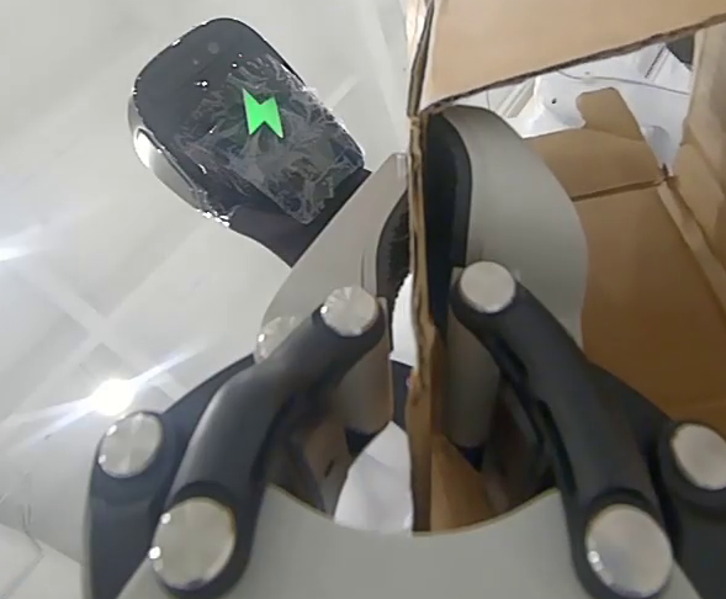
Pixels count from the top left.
what depth is point (227, 269) at
Give it in feet. Digits only.
=> 13.7
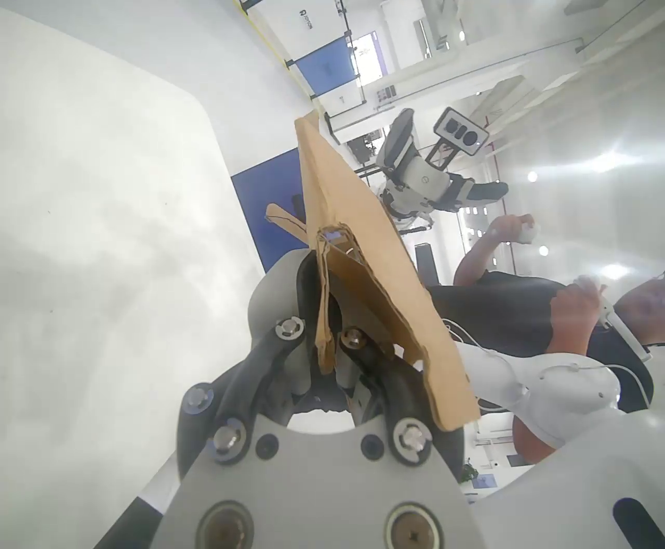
what depth is the carton at (358, 244) at
Give it in feet. Digits only.
=> 0.3
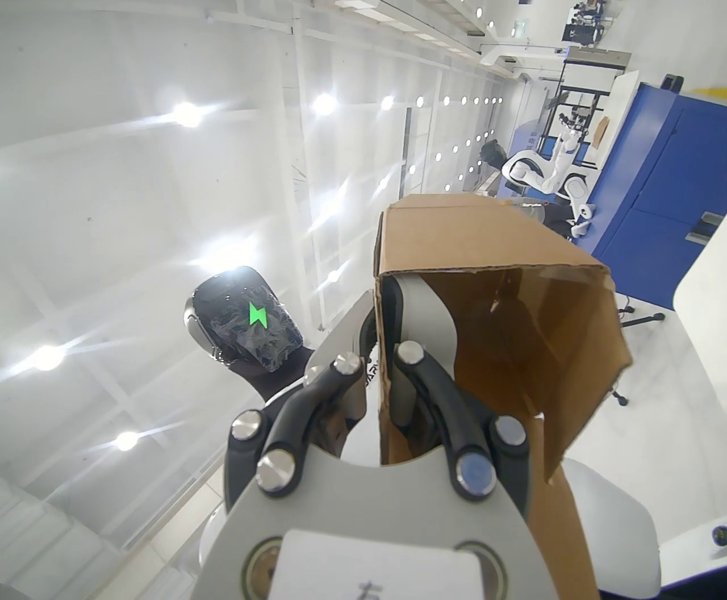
what depth is point (631, 115) at
Give it in feet. Digits only.
=> 3.0
